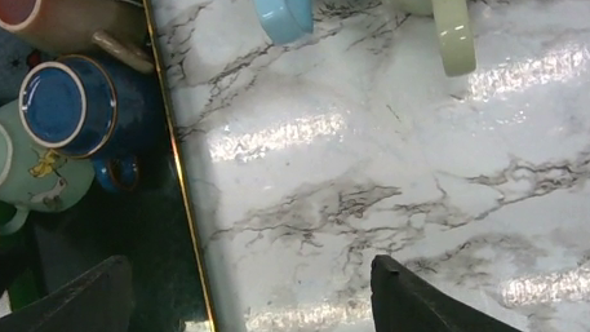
Operator: quick one: does the tray at <145, 224> move right or left to get to the pale green mug at <22, 175>?
Robot: left
Operator: Which 3D move takes the blue mug at <91, 107> to the tray at <145, 224>, stated as camera left/right, up/down and forward/back distances? I need it in cm.
Robot: right 0.9, down 7.1, forward 9.0
Operator: Which sideways direction, as seen in the image, moves the gripper toward the brown mug at <62, 4>?
Robot: left
Operator: Would the gripper's fingertips be short of the pale green mug at <22, 175> after a 7 cm push forward? Reply YES or NO.
Robot: YES.
Operator: Toward the brown mug at <62, 4>, does the pale green mug at <22, 175> need to move up or down in the image?
Robot: up
